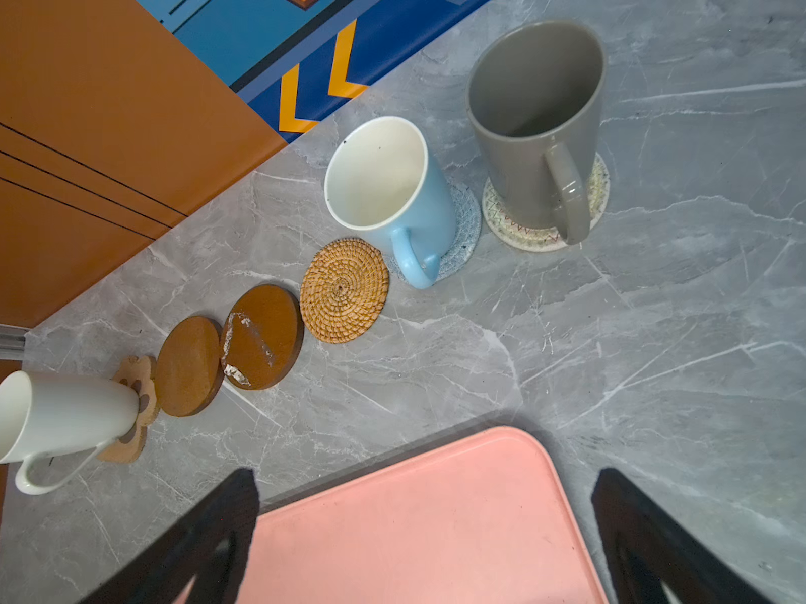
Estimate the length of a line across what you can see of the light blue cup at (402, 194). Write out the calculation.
Physical span: about 6.9 cm
Opposite edges: (364, 239), (434, 158)
Span in the image = sqrt((434 - 364)^2 + (239 - 158)^2) = 107 px
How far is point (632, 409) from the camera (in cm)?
24.1
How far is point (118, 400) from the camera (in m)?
0.394
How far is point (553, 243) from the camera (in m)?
0.284
